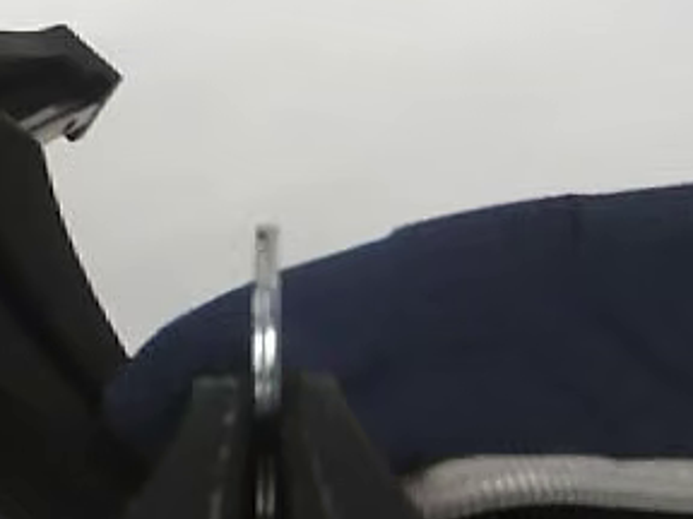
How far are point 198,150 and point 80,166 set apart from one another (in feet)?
0.190

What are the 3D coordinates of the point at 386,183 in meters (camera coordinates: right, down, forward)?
(0.018, -0.035, 0.540)

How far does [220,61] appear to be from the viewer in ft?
2.001

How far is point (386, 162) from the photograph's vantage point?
0.549 m

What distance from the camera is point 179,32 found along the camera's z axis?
24.82 inches

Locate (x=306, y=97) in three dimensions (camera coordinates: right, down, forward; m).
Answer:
(-0.020, -0.081, 0.585)

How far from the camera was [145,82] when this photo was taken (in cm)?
60.4

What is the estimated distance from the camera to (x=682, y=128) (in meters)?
0.547

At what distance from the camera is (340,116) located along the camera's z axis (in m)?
0.573

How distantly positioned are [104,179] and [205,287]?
0.090 m

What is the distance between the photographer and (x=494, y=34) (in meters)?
0.605

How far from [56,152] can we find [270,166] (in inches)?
4.29

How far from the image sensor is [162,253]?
20.48 inches
